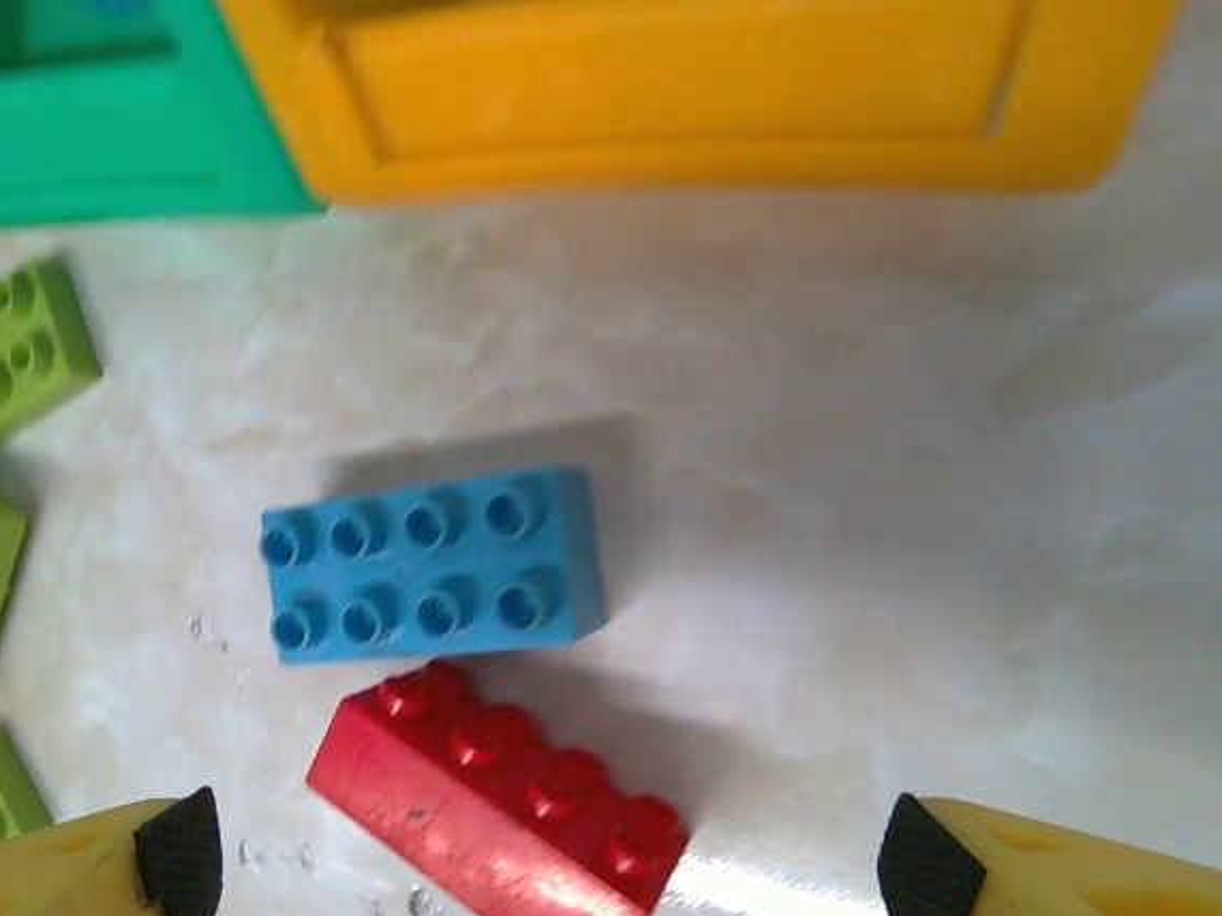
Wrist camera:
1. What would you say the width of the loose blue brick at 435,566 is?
I'd say 3.2 cm.
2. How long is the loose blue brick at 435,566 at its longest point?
Best guess, 6.6 cm.
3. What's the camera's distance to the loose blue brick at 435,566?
Looks like 15.5 cm.
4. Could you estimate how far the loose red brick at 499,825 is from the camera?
14.1 cm.
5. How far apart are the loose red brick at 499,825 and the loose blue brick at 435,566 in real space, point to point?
Looks like 4.7 cm.
